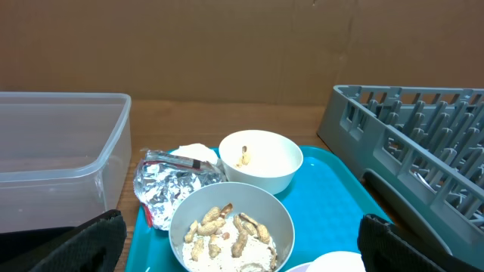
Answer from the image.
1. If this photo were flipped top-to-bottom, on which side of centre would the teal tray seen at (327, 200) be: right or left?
right
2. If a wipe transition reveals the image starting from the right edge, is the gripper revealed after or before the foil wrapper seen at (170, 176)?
before
